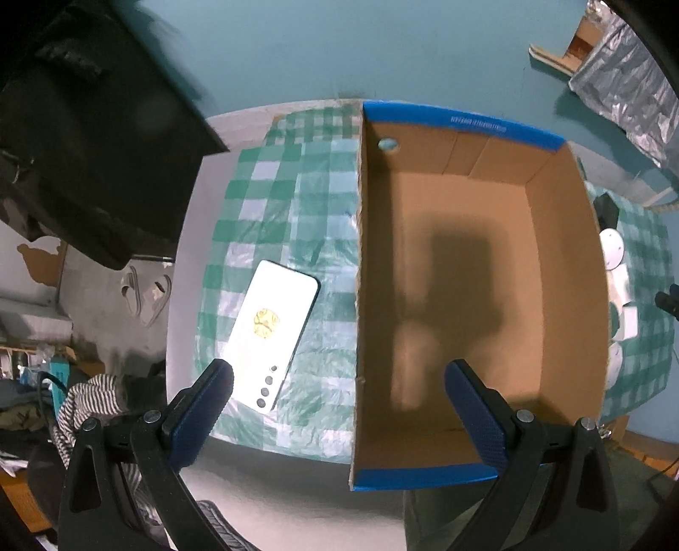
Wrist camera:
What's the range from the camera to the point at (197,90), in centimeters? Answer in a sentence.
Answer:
The estimated depth of the point at (197,90) from the camera is 56.9cm.
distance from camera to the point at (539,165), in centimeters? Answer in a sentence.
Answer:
The point at (539,165) lies at roughly 21.2cm from the camera.
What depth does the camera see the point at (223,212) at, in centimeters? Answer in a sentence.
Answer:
The camera sees the point at (223,212) at a depth of 30.5cm.
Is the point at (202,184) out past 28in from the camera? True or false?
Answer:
false
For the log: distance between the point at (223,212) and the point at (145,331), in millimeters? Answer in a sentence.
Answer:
As the crow flies, the point at (223,212) to the point at (145,331) is 1191mm.
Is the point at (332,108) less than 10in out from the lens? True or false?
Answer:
false
